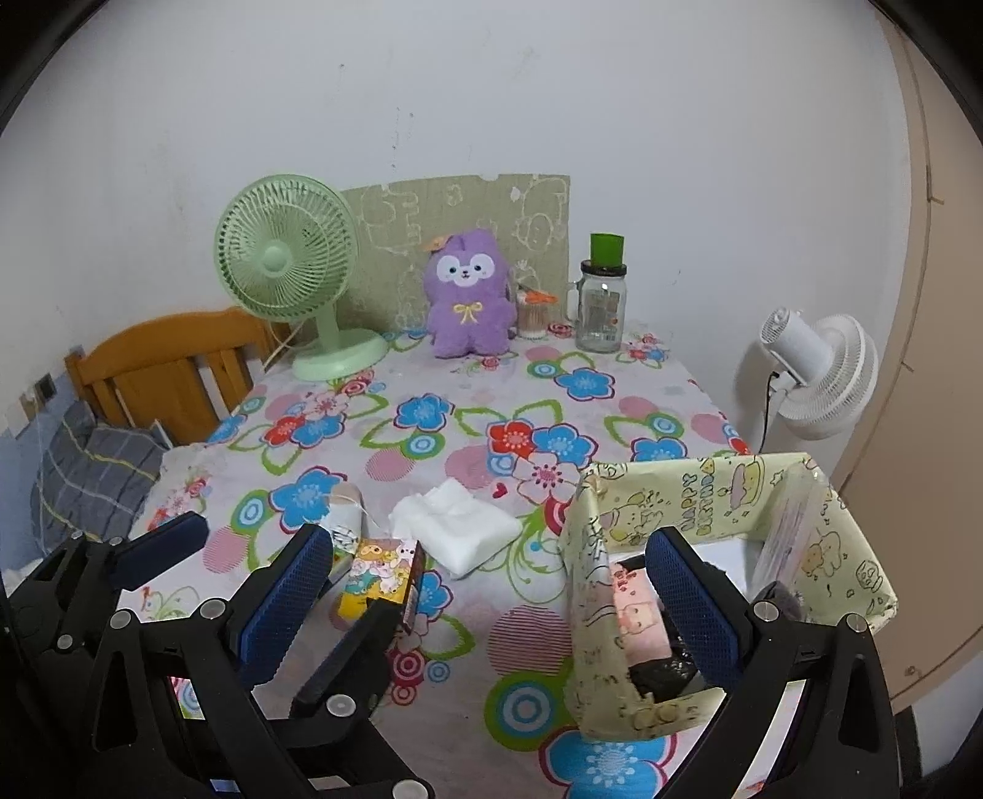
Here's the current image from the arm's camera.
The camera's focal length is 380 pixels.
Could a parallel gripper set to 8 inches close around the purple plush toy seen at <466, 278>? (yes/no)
yes

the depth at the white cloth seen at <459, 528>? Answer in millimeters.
279 millimeters

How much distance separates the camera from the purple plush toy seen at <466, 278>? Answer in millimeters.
553 millimeters

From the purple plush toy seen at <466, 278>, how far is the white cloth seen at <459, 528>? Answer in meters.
0.407 meters

